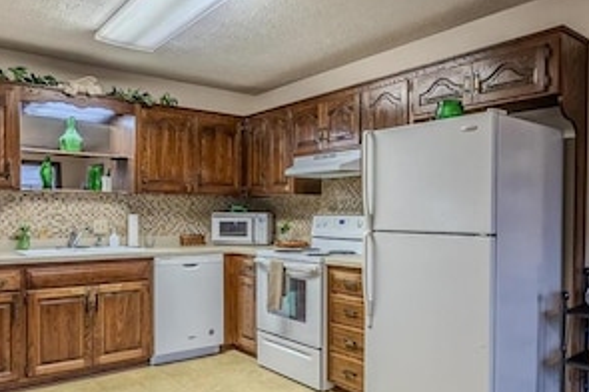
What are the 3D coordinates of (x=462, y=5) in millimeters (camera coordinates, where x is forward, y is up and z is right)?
(3102, 1137, 1012)

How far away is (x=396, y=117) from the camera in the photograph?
3.47 m

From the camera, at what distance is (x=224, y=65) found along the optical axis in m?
4.31

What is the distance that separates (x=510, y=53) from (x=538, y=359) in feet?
5.37

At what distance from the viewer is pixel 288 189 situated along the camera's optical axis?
14.8 ft

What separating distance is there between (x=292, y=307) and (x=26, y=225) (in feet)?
7.32

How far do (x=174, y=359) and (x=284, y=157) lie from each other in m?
1.96

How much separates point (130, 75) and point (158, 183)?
1.00 metres

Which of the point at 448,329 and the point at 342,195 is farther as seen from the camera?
the point at 342,195

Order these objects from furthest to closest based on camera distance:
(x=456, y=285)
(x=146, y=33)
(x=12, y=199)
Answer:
1. (x=12, y=199)
2. (x=146, y=33)
3. (x=456, y=285)

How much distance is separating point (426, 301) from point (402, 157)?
0.79m

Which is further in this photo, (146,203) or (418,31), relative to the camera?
(146,203)

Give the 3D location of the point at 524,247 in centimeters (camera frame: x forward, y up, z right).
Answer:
(250, -26, 115)

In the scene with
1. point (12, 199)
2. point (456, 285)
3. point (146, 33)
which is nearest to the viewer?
point (456, 285)

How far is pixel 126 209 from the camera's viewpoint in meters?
4.56

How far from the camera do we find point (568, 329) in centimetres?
269

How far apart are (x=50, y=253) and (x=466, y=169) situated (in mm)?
3058

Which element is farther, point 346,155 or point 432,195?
point 346,155

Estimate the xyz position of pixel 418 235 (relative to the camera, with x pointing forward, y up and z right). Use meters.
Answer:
(2.67, -0.21, 0.66)

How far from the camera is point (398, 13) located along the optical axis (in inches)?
128

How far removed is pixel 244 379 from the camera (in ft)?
12.1

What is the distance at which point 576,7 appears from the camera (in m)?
2.82

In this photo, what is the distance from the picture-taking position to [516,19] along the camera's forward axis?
3.10 metres
